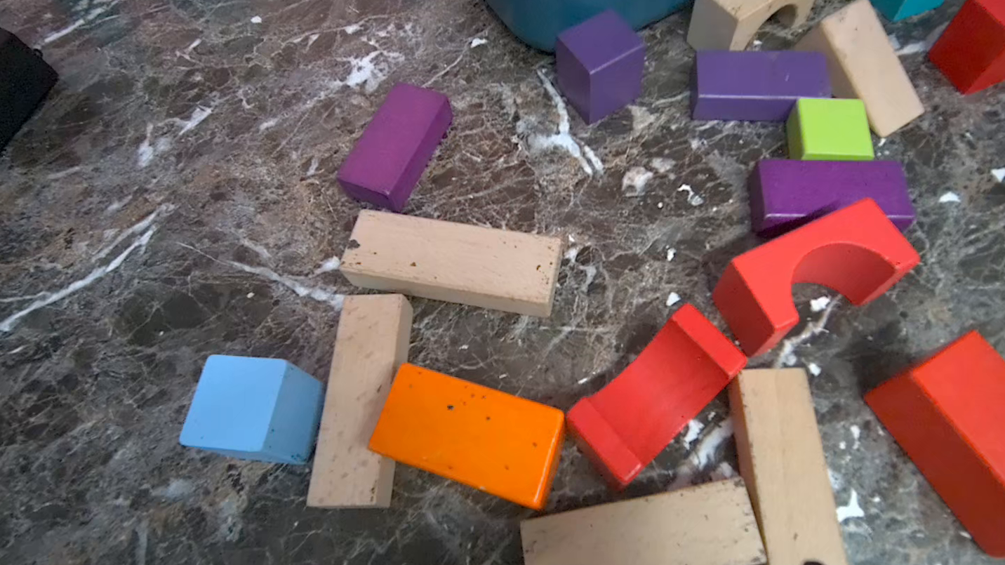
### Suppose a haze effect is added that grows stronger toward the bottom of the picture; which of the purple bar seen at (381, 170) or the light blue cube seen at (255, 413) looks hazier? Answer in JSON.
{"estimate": "the light blue cube"}

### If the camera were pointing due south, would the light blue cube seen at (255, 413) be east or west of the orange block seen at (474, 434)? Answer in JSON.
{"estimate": "east"}

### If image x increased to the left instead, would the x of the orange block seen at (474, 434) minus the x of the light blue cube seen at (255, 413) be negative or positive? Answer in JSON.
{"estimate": "negative"}

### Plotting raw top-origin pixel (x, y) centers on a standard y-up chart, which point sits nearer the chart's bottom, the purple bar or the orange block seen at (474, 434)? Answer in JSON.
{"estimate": "the purple bar"}

